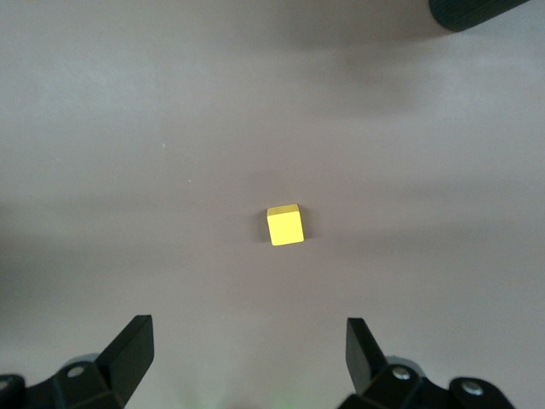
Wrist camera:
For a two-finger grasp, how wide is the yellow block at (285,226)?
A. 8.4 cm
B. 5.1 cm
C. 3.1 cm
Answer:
B. 5.1 cm
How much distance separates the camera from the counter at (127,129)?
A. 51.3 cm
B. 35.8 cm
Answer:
A. 51.3 cm
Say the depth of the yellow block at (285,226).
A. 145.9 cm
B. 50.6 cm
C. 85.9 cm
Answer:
B. 50.6 cm
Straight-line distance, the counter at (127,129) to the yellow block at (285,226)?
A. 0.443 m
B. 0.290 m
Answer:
B. 0.290 m
